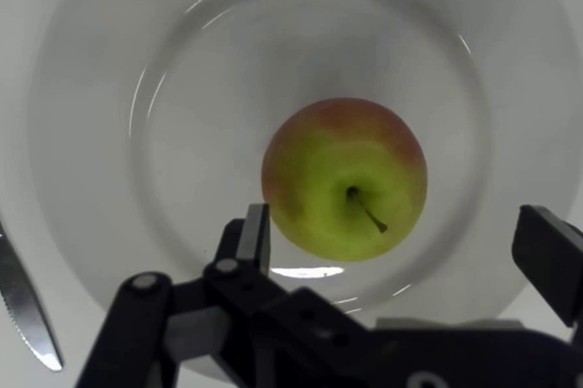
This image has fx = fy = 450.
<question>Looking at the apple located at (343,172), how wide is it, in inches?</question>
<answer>2.5 inches.</answer>
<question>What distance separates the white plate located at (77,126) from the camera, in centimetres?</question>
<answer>20.4 centimetres.</answer>
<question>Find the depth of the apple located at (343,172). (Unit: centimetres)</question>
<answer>16.0 centimetres.</answer>
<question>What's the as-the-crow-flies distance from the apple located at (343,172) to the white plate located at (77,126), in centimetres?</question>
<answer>12.6 centimetres.</answer>
